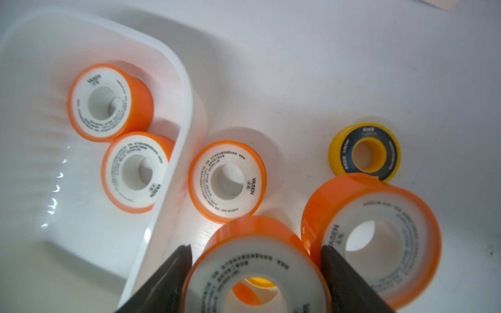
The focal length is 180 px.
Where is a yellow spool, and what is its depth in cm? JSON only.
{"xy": [369, 137], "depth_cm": 14.9}
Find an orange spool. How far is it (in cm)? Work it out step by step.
Pixel: (110, 100)
Opposite edges: (96, 64), (119, 135)
Span in the image = √((119 − 96)² + (135 − 64)²) = 75 px
Actual span ≈ 6.5 cm
Depth = focal length × actual span / span in the image = 180 × 6.5 / 75 = 15.6 cm
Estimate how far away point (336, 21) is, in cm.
17.0
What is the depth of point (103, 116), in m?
0.166
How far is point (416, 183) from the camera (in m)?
0.163
